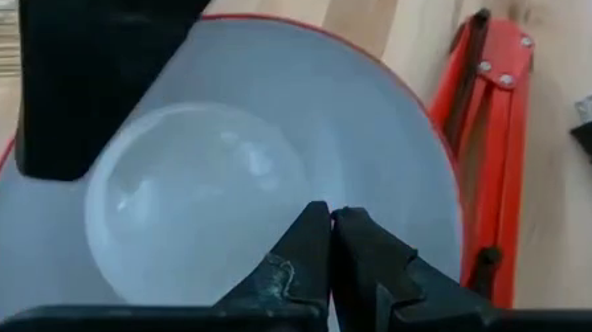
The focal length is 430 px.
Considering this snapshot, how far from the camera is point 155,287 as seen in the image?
5.62 inches

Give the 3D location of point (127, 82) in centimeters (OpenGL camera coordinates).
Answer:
(-3.2, 1.6, -8.1)

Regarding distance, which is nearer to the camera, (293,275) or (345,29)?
(293,275)

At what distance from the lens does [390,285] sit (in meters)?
0.07

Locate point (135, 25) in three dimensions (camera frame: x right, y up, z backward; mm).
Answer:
(-29, 25, -76)

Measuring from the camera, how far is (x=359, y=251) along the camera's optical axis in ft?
0.25

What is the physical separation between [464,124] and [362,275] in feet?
0.67

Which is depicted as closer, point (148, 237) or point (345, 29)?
point (148, 237)

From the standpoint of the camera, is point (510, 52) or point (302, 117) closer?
point (302, 117)

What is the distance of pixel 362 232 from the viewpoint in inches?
3.35

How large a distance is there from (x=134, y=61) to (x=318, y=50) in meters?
0.08

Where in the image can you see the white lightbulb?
[191, 189]

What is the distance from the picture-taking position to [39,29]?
0.232 ft

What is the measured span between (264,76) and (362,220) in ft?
0.23

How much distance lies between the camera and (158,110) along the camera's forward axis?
141 mm

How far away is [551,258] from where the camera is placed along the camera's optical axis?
0.25 m

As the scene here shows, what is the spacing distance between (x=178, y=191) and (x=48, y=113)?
0.227 feet

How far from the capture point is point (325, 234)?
3.31 inches
